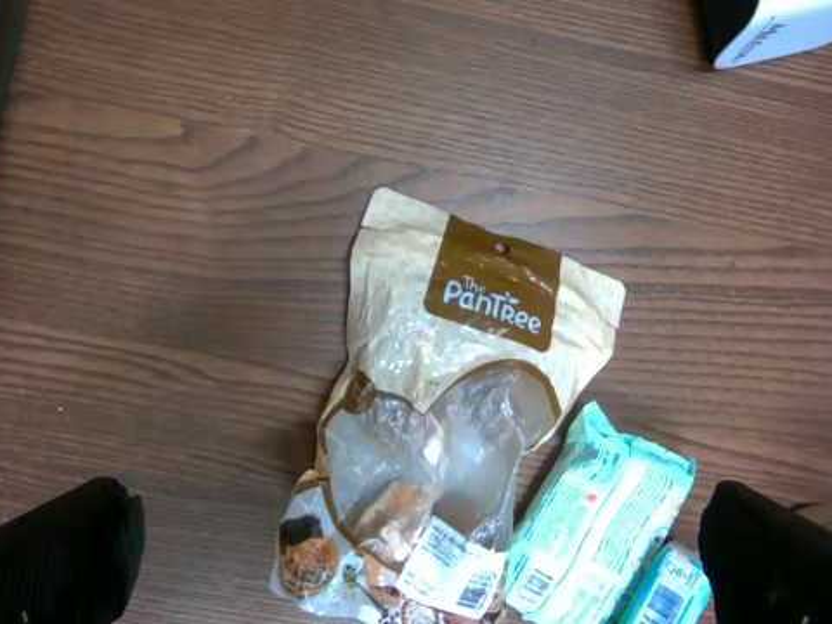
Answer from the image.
> To centre the white barcode scanner in the shot, which way should the camera pan, left or right?
Right.
> To slide the teal packet seen at (604, 510) until it touches the white barcode scanner, which way, right or left, must the teal packet seen at (604, 510) be pushed as seen in the image?
Right.
> Counting pixel columns from the left edge, does the teal packet seen at (604, 510) come after the middle column?
Yes.
